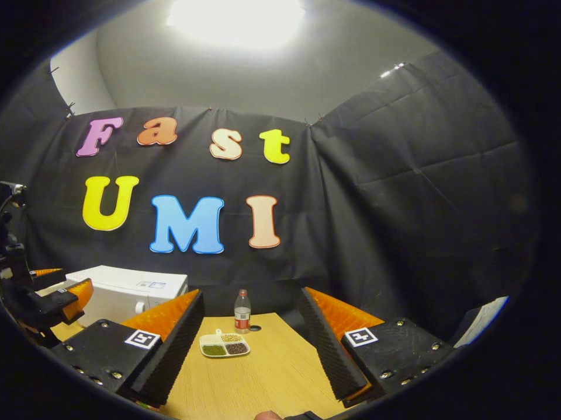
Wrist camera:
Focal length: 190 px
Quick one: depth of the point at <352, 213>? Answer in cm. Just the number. 86.8
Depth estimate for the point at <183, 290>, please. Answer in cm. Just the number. 53.9
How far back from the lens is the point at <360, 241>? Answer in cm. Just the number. 80.1
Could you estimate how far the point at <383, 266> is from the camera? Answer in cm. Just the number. 69.0
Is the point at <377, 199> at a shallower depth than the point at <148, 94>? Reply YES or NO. YES
